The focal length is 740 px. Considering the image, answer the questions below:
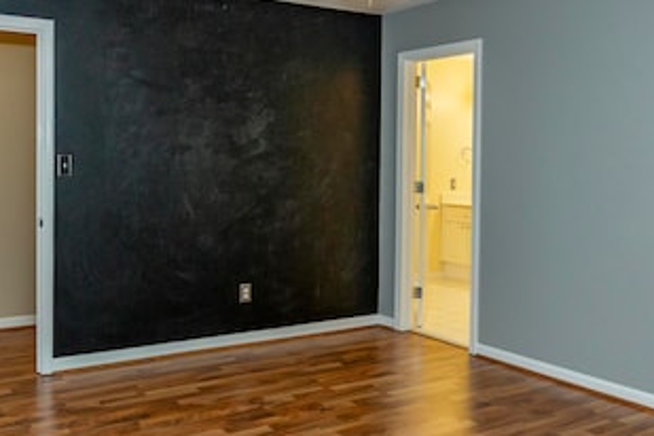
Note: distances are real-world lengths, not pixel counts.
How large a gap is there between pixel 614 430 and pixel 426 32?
9.45ft

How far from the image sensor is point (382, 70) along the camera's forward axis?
18.6 feet

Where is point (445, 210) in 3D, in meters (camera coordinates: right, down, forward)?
(1.22, -0.09, 7.92)

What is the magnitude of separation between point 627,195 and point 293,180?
2169mm

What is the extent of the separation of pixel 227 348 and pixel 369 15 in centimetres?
268

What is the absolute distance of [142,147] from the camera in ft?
15.0

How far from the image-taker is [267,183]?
5.14 meters

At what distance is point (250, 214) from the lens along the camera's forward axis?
5.07m

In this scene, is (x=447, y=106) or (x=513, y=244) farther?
(x=447, y=106)

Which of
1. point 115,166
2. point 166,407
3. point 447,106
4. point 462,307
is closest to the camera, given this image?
point 166,407

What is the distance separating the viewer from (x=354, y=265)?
5627 millimetres

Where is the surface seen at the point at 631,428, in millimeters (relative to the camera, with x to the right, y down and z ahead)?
(1451, 1008, 3774)

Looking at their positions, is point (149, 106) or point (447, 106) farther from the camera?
point (447, 106)

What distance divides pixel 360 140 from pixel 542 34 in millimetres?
1589

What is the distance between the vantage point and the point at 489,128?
4.88m

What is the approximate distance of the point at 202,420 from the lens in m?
3.61

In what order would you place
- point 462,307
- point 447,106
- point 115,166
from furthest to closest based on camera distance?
1. point 447,106
2. point 462,307
3. point 115,166

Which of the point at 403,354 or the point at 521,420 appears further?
the point at 403,354

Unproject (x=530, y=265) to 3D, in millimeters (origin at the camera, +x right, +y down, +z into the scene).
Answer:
(1228, 285, 4681)

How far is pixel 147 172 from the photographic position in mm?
4592

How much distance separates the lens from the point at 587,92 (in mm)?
4312

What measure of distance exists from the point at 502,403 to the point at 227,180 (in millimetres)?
2195

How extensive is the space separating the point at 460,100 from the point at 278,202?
3351 mm
